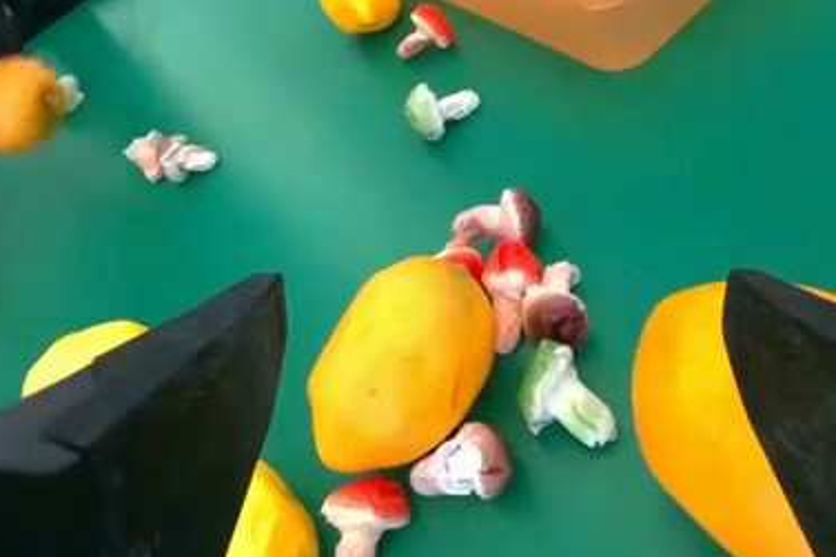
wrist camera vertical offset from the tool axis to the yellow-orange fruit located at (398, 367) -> Go 8.2 centimeters down.
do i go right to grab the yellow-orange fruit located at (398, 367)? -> no
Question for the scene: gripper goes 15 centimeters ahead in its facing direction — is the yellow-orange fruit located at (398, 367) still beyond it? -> no
